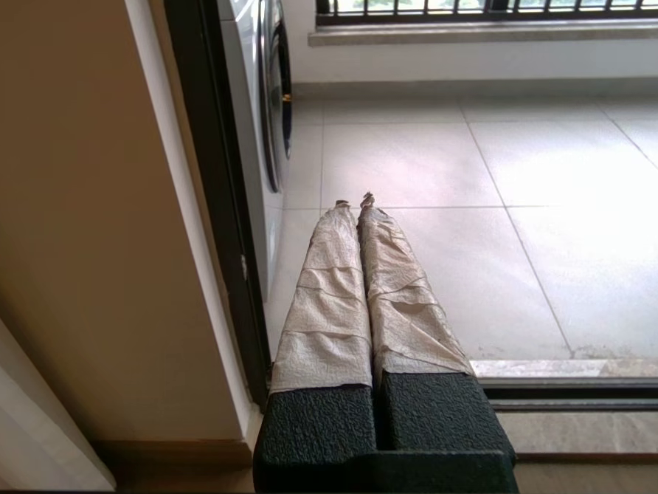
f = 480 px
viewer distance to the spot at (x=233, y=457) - 33.7 inches.
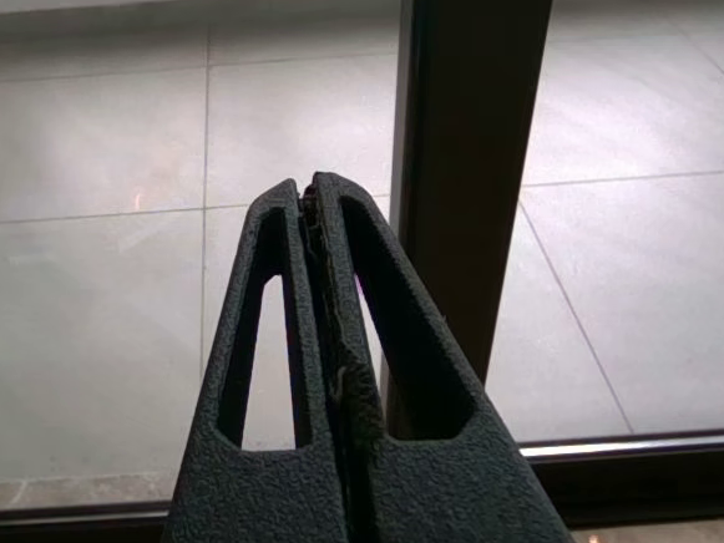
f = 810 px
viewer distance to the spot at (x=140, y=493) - 41.3 inches.
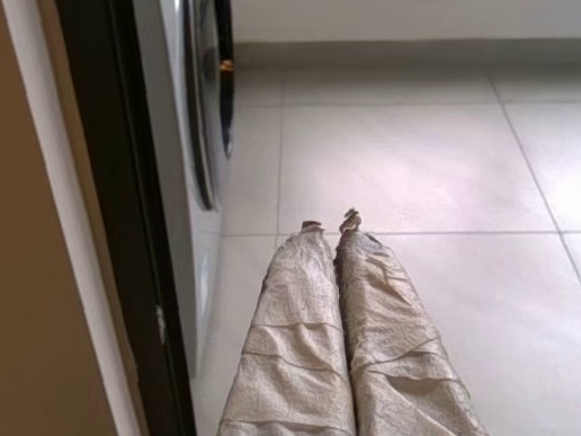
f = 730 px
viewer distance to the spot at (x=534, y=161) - 67.6 inches.
